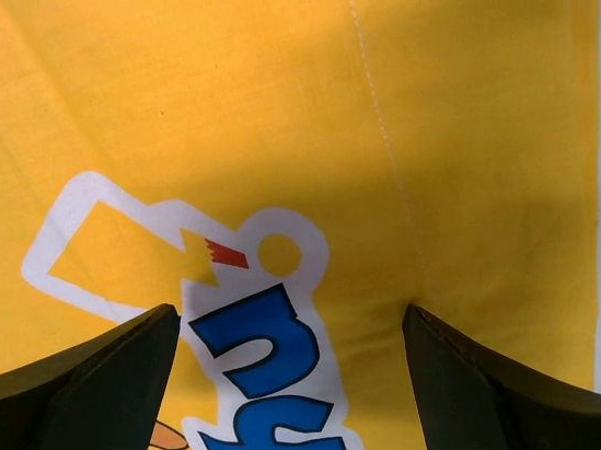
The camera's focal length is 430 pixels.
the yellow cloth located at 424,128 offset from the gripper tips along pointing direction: 19 mm.
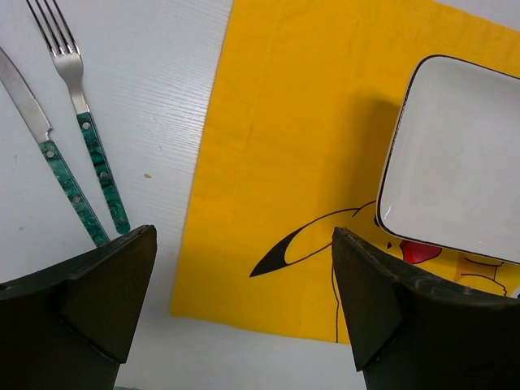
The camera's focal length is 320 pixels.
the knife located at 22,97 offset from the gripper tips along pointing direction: 165 mm.
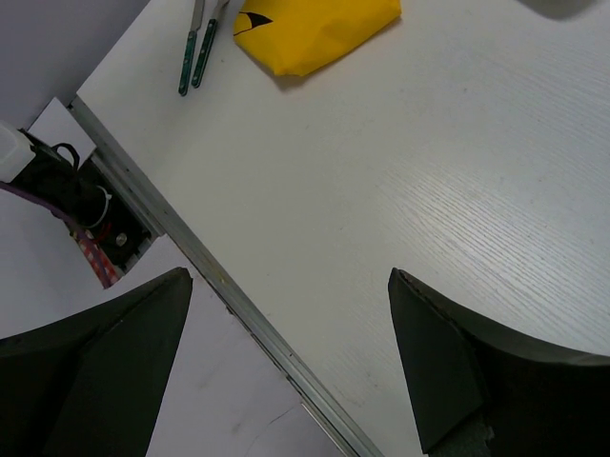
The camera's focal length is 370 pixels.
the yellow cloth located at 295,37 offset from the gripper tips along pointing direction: 409 mm.
